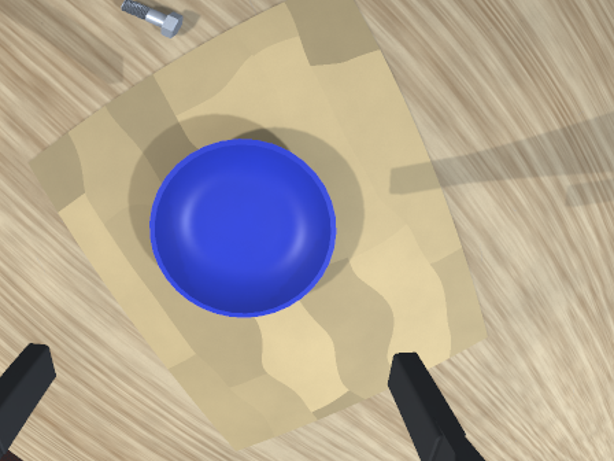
- Determine the distance from the bolt seen at (155,17) to the bowl seen at (243,228).
- 0.129 m
- Depth check: is the bowl seen at (243,228) in front of the bolt seen at (155,17) from the camera's point of view? Return a boolean.
- false
- Pixel (240,399) is further than pixel (144,15) by how much?
- 0.087 m
- Along the viewing direction, how far away is pixel (277,106)?
- 0.221 m
- Tell me the distance from the viewpoint to pixel (218,287).
- 0.238 m
